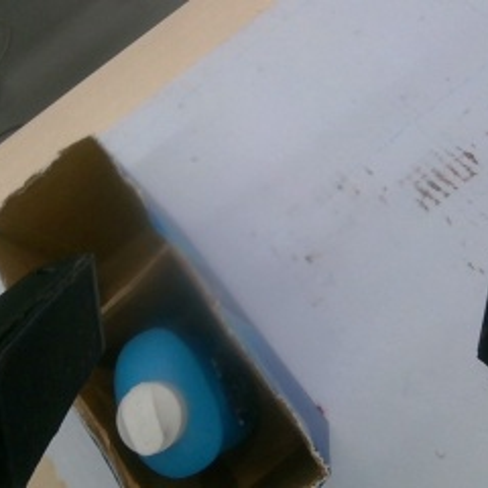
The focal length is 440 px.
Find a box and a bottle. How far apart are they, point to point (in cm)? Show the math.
Box: at (80, 204), depth ~ 33.2 cm
Bottle: at (171, 397), depth ~ 21.0 cm
Offset across the image ~ 13.6 cm
Depth offset = 33.2 - 21.0 = 12.2 cm
Distance = sqrt(offset across the image**2 + depth offset**2) = sqrt(13.6**2 + 12.2**2) = 18.3 cm
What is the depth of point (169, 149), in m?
0.451
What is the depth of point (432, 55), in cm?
43.9
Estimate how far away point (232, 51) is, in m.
0.467
